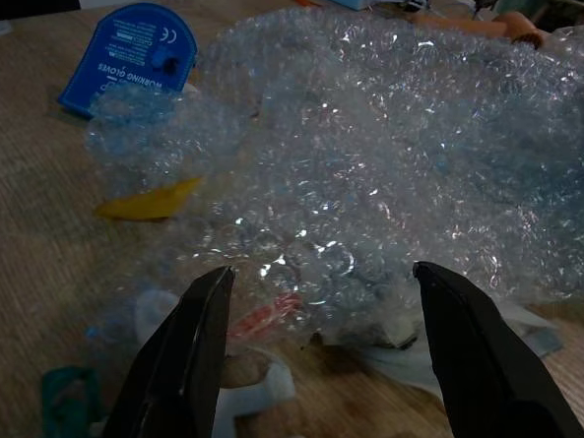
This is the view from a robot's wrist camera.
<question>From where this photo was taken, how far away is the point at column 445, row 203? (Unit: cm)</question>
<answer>14.9</answer>
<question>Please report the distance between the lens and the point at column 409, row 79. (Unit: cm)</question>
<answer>16.1</answer>
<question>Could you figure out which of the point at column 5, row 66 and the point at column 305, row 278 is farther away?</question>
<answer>point at column 5, row 66</answer>
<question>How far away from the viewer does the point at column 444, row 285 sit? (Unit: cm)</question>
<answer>9.3</answer>
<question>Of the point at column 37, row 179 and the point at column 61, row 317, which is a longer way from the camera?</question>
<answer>point at column 37, row 179</answer>
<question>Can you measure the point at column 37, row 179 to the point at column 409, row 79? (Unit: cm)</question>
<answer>17.7</answer>
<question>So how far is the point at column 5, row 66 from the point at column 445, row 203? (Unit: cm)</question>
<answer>29.2</answer>
